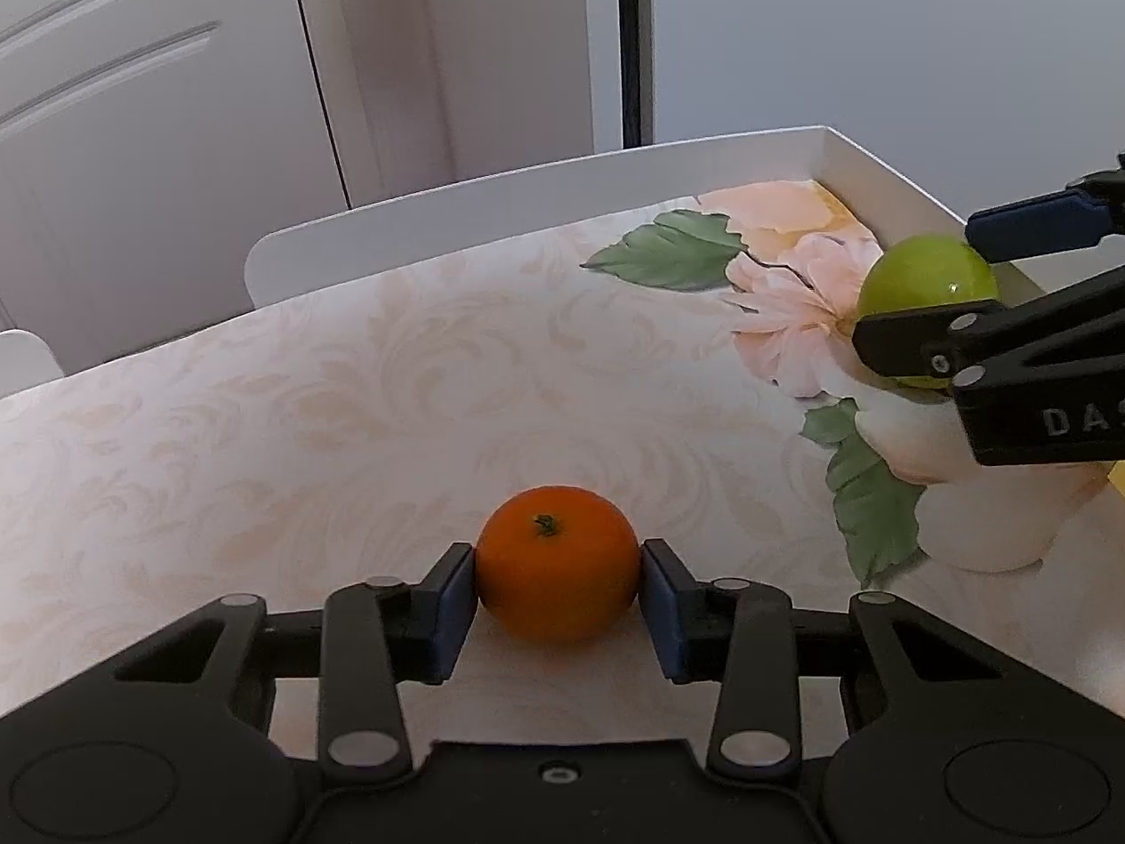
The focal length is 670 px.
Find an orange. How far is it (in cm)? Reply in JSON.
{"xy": [557, 555], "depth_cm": 13.4}
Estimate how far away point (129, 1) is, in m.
0.722
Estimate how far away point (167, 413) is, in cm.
22.5
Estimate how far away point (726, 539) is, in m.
0.176
